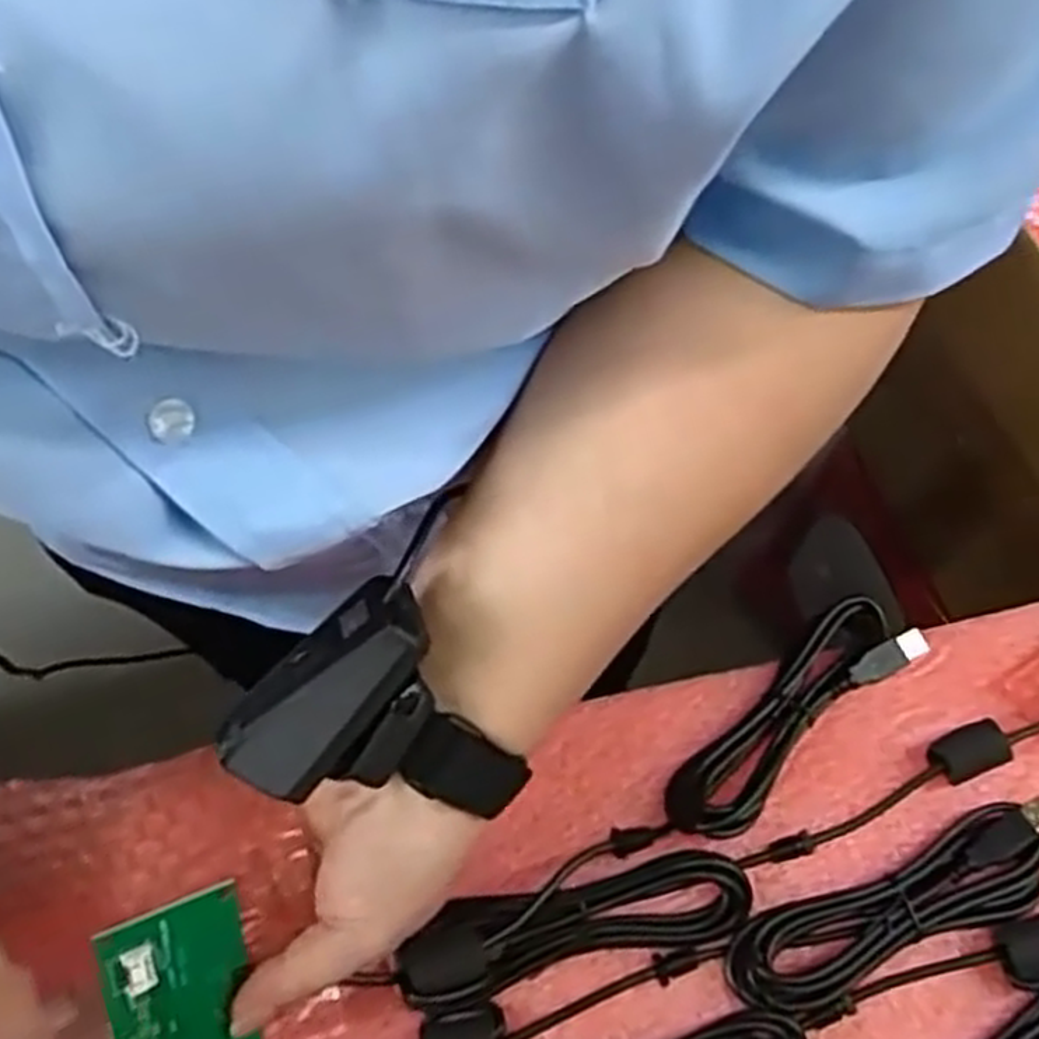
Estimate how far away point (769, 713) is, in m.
0.458
